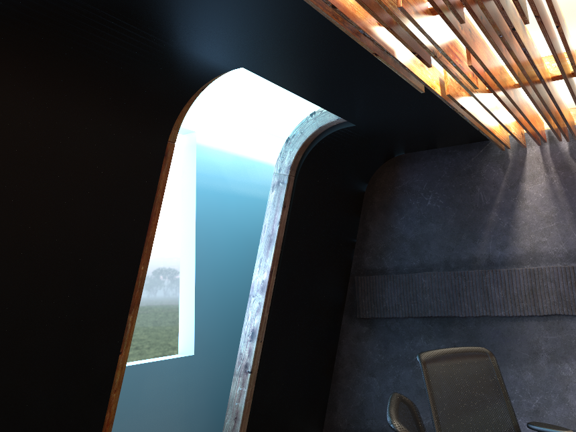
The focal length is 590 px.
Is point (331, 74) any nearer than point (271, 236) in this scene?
Yes

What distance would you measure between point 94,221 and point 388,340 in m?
3.91

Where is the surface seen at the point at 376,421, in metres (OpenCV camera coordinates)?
(0.93, 2.14, 6.60)

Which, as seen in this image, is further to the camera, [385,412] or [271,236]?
[385,412]

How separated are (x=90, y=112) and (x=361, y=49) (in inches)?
66.5

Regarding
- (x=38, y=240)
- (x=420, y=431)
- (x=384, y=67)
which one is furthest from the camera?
(x=384, y=67)

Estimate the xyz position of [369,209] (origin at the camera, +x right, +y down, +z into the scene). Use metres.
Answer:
(0.94, -0.07, 6.82)

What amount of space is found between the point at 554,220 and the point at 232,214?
132 inches

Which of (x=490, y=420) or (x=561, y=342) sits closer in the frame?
(x=490, y=420)

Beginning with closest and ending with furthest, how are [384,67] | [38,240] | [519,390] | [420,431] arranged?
[420,431] → [38,240] → [384,67] → [519,390]

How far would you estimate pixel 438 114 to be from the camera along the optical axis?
16.5ft

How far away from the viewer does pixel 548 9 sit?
4.19 m

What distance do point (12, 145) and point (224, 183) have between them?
3.55 meters

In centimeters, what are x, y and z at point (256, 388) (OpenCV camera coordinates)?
(-28, 152, 559)

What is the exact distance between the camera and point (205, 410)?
604 centimetres

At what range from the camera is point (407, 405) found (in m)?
2.21

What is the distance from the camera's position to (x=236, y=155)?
682 centimetres

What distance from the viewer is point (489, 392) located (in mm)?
3692

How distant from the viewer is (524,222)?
593cm

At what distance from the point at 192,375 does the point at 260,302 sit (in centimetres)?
106

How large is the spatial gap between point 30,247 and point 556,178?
479 cm

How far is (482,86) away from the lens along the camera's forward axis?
4.44 metres

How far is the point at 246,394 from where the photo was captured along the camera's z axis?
5509mm
